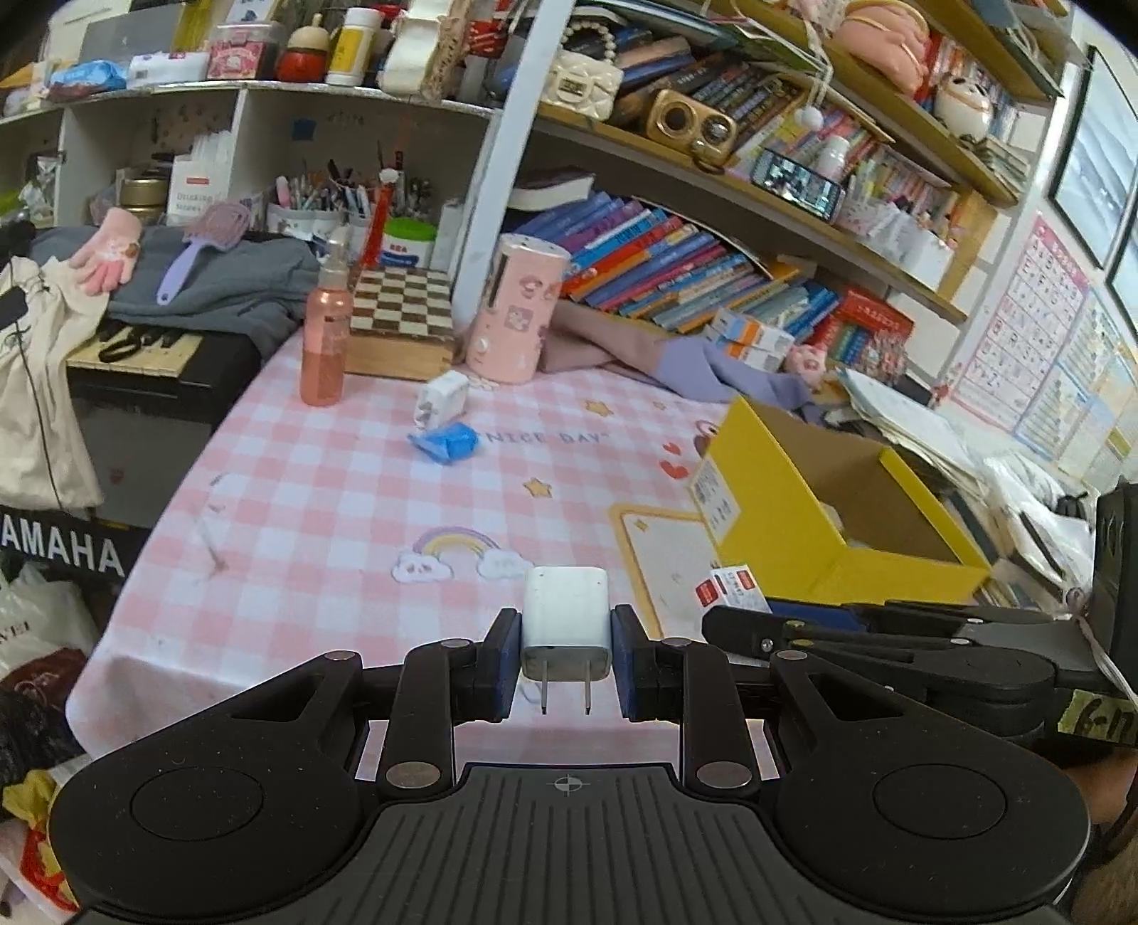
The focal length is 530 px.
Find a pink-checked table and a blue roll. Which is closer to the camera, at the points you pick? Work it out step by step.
Pink-checked table: at (320, 498), depth ≈ 37.2 cm
Blue roll: at (448, 441), depth ≈ 44.6 cm
Comparison: 37.2 < 44.6
Answer: pink-checked table
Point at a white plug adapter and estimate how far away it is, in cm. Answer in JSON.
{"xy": [567, 626], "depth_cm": 13.5}
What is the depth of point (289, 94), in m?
0.61
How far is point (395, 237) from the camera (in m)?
0.70
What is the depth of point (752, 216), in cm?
85.4
